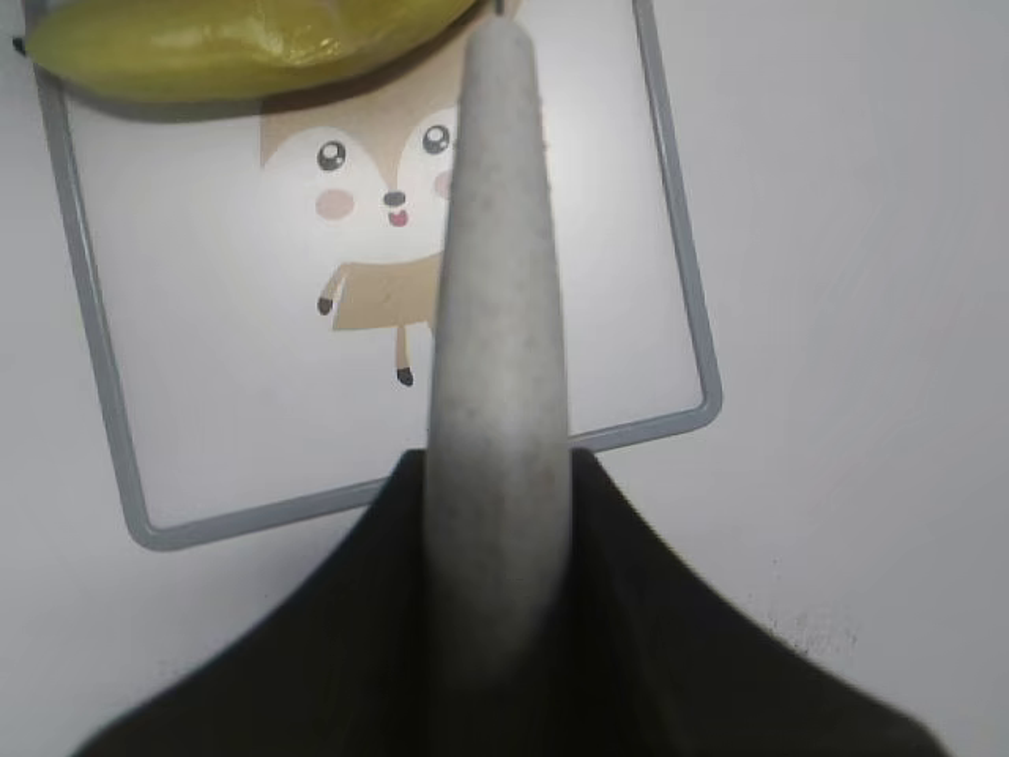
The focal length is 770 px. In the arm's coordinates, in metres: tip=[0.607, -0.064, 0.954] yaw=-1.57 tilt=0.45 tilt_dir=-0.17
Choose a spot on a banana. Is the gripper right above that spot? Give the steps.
Banana: pixel (237, 41)
Spot straight below the gripper: (500, 512)
Gap right in the picture: about -0.070 m
Gap up in the picture: about 0.127 m
Picture right, in the arm's axes = (cos(yaw), sin(yaw)) = (cos(-1.57), sin(-1.57)) = (0.001, -1.000)
Picture up, in the arm's axes = (-sin(yaw), cos(yaw)) = (1.000, 0.001)
Move = gap right * picture right + gap up * picture up = -0.070 * (0.001, -1.000) + 0.127 * (1.000, 0.001) = (0.127, 0.070) m
New position = tip + move = (0.607, -0.064) + (0.127, 0.070) = (0.734, 0.006) m
Distance to move = sqrt(0.127^2 + 0.070^2) = 0.145 m
Lined up (within 0.02 m)? 0.145 >= 0.02, so no
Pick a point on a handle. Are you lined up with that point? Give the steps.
Handle: pixel (495, 284)
Spot straight below the gripper: (500, 512)
Gap right in the picture: about -0.003 m
Gap up in the picture: about 0.033 m
Picture right, in the arm's axes = (cos(yaw), sin(yaw)) = (cos(-1.57), sin(-1.57)) = (0.001, -1.000)
Picture up, in the arm's axes = (-sin(yaw), cos(yaw)) = (1.000, 0.001)
Move = gap right * picture right + gap up * picture up = -0.003 * (0.001, -1.000) + 0.033 * (1.000, 0.001) = (0.033, 0.003) m
New position = tip + move = (0.607, -0.064) + (0.033, 0.003) = (0.640, -0.061) m
Distance to move = sqrt(0.033^2 + 0.003^2) = 0.033 m
Lined up (within 0.02 m)? 0.033 >= 0.02, so no
